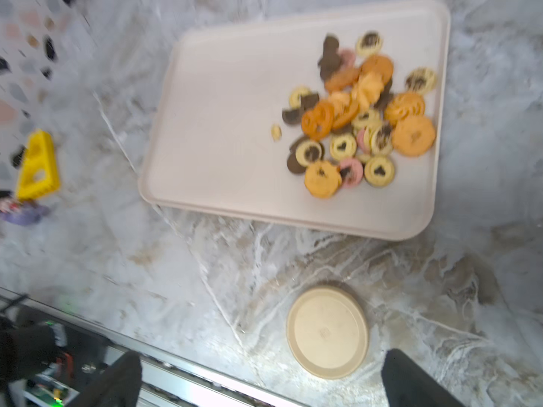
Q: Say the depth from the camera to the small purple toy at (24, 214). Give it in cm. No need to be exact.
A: 44cm
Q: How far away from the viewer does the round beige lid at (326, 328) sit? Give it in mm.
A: 248mm
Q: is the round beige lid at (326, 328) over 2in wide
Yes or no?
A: yes
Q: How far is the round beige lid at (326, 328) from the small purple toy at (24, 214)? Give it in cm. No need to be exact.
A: 53cm
